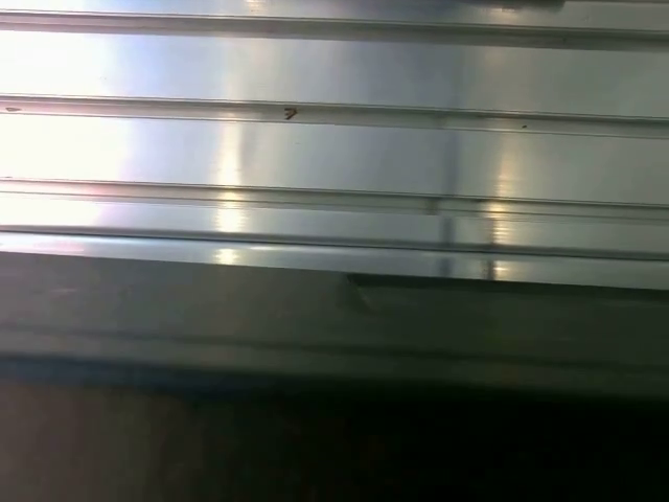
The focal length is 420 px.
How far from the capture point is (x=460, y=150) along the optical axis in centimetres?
20.4

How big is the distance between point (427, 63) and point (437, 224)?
77 mm

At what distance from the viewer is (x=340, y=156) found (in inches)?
8.11

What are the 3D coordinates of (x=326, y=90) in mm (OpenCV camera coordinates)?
(-3, -80, 198)

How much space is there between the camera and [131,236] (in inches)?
8.46

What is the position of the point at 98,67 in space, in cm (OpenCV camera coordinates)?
(-11.3, -9.1, 19.7)

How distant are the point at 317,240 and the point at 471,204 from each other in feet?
0.261

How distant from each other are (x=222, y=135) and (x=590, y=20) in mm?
183

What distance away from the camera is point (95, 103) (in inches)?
7.88

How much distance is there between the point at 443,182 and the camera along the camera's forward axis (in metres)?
0.205

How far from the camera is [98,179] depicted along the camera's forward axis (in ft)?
0.679

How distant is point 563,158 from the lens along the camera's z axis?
0.661 feet

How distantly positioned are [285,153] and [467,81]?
0.308 ft

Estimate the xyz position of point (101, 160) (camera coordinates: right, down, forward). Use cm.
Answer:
(-11.5, -4.8, 20.5)

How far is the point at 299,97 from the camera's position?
0.652 feet

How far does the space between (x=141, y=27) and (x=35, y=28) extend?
0.051 m

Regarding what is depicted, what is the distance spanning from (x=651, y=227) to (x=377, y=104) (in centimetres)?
14.9

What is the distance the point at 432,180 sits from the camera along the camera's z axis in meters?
0.205
